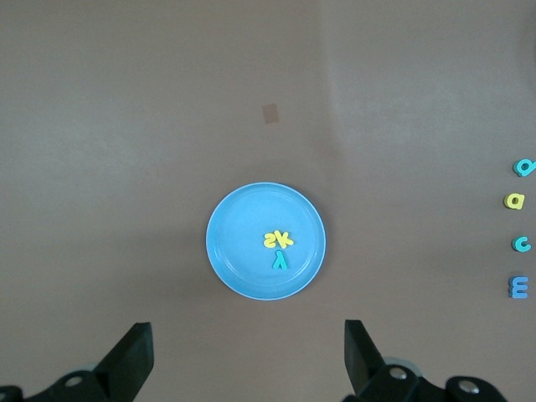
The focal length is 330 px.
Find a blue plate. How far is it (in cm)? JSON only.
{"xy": [239, 271], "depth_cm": 56.1}
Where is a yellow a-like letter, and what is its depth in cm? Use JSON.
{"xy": [515, 202], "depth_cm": 52.0}
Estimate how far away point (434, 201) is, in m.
0.53
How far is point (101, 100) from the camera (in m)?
0.55
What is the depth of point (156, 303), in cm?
58.7
